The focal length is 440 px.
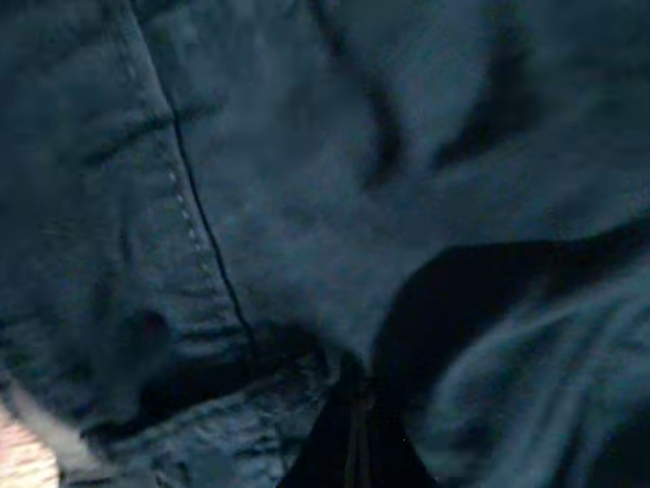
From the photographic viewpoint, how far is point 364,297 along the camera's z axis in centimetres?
10.9

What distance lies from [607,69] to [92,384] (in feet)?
0.468

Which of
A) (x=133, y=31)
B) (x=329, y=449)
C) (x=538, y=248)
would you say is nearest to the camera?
(x=329, y=449)

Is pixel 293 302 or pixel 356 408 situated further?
pixel 293 302

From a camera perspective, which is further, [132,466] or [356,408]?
[132,466]

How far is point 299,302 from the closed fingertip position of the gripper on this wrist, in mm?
27

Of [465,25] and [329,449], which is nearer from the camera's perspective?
[329,449]

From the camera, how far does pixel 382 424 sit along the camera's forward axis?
0.231 ft

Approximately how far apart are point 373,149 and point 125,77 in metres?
0.053

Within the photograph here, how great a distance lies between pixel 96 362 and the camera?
0.107 meters

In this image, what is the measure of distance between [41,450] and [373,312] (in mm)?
85

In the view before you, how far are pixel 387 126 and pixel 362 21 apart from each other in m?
0.023

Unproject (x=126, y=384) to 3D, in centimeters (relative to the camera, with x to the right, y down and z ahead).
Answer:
(-4.6, 3.3, 10.7)

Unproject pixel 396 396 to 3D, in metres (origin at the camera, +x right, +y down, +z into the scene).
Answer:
(0.019, 0.040, 0.113)

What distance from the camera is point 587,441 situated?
125 millimetres

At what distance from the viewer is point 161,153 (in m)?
0.097

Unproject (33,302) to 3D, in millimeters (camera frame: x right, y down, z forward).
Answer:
(-64, 13, 103)

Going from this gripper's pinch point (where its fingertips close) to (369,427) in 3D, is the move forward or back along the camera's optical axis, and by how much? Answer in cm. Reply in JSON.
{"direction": "back", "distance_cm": 2.5}

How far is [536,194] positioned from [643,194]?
30mm

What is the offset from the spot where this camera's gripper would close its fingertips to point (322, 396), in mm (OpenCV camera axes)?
(-8, 4, 16)

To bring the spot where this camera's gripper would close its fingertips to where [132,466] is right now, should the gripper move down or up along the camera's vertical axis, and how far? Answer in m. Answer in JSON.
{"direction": "down", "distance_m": 0.020}

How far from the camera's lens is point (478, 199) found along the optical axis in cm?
10.6

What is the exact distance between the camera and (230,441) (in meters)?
0.109

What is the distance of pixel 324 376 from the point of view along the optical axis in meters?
0.109

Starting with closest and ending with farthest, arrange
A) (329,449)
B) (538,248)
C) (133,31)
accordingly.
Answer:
(329,449), (133,31), (538,248)

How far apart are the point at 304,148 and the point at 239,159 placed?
14 millimetres

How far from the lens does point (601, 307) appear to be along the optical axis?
11.2cm
